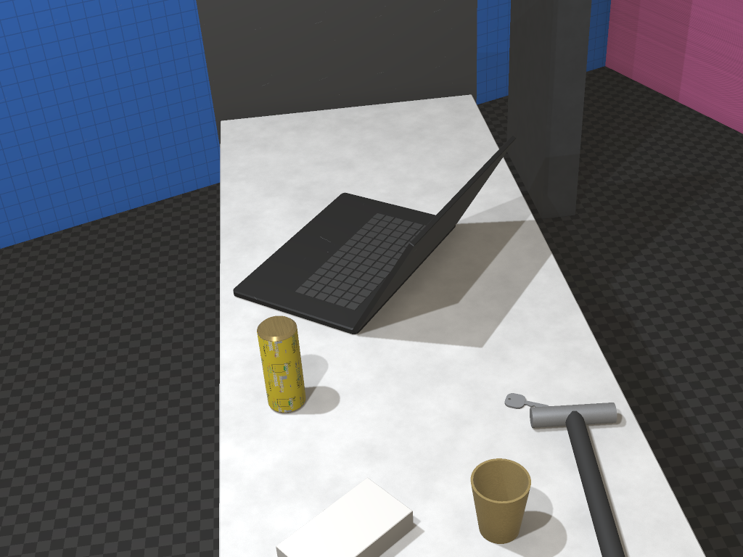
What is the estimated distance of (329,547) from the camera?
3.620ft

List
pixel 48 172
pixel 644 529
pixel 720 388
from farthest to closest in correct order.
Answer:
pixel 48 172 > pixel 720 388 > pixel 644 529

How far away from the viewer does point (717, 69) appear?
12.686 ft

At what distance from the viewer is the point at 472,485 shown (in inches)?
43.43

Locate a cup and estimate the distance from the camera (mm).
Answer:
(500, 487), 1151 mm

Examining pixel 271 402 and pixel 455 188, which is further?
pixel 455 188

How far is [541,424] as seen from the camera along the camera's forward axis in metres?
1.274

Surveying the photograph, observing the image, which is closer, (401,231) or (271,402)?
(271,402)

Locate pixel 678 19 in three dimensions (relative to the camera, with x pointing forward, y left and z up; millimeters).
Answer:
(3968, -1252, 1056)

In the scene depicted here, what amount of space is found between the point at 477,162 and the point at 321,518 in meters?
0.939

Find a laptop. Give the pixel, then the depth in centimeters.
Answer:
(355, 256), 162.2 centimeters

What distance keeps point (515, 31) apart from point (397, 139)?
167.3 cm

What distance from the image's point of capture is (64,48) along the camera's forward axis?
3223 millimetres

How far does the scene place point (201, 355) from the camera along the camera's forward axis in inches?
114.49

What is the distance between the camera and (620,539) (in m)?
1.107

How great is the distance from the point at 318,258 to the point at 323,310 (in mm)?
146

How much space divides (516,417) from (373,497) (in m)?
0.252

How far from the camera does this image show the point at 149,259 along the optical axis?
10.992ft

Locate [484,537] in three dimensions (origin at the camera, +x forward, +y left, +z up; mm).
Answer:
(1141, -132, -304)
